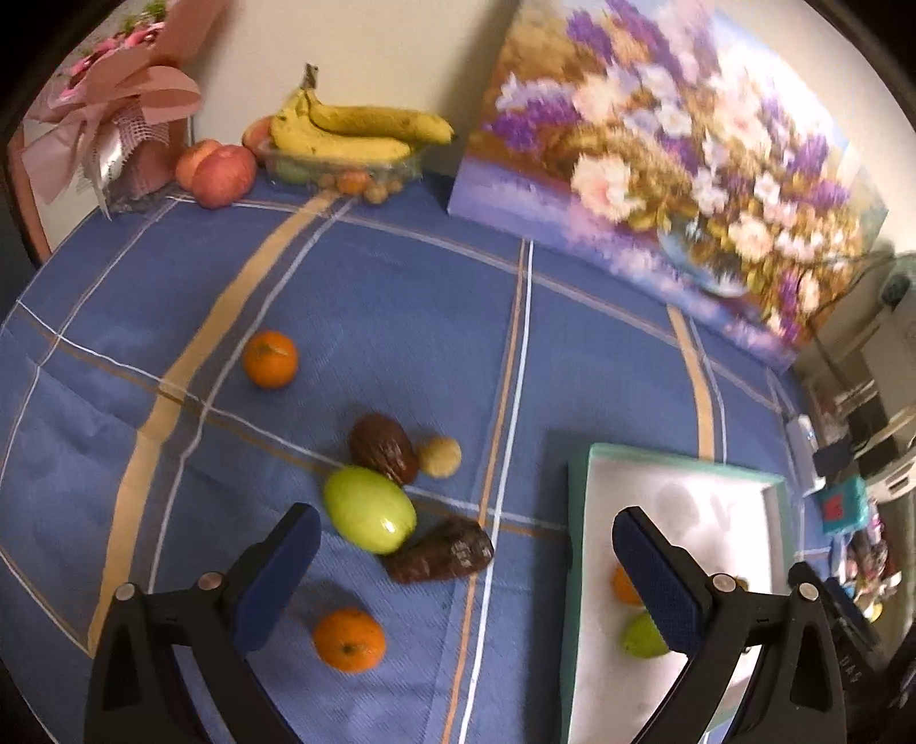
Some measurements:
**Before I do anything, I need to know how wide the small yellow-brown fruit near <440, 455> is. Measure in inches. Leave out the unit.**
1.0

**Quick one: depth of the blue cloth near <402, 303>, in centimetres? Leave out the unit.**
26.2

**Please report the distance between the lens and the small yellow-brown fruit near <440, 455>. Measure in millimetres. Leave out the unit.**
197

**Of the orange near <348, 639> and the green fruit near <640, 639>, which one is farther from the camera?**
green fruit

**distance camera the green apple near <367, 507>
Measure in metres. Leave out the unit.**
0.161

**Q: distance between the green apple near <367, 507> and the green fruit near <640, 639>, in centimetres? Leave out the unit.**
18.2

